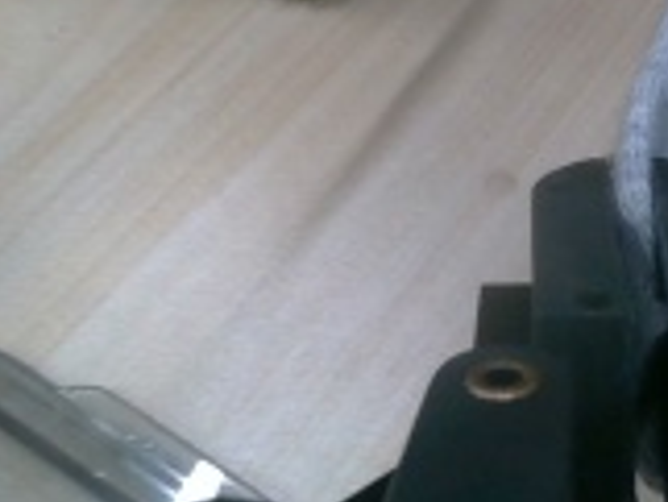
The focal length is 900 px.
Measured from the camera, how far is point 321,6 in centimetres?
17.9

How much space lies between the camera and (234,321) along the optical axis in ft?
0.486

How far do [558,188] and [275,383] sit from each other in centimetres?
5.8

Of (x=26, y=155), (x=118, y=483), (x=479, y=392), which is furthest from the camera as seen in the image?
(x=26, y=155)

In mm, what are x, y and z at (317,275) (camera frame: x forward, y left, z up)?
(152, 2, -4)

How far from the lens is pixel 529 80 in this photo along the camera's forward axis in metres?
0.173

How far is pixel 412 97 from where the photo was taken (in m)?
0.170

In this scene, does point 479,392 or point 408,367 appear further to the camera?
point 408,367

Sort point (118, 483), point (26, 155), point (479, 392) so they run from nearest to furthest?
1. point (479, 392)
2. point (118, 483)
3. point (26, 155)

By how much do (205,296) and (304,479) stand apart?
3.3 cm

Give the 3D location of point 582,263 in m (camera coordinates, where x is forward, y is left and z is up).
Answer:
(0.085, -0.024, -0.001)

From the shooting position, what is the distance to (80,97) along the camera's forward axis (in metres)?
0.167

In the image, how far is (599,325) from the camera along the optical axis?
76 mm

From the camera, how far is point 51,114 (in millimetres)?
165

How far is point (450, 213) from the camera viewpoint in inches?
6.23

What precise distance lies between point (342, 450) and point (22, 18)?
9.8 cm

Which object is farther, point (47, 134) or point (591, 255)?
point (47, 134)

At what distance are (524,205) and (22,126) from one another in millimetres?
86

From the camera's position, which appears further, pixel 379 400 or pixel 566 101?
pixel 566 101

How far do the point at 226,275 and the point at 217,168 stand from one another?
0.068 ft

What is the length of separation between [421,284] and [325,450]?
3.1 cm

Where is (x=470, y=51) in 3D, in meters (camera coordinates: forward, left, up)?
(0.176, -0.027, 0.040)

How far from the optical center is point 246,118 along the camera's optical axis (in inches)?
6.54
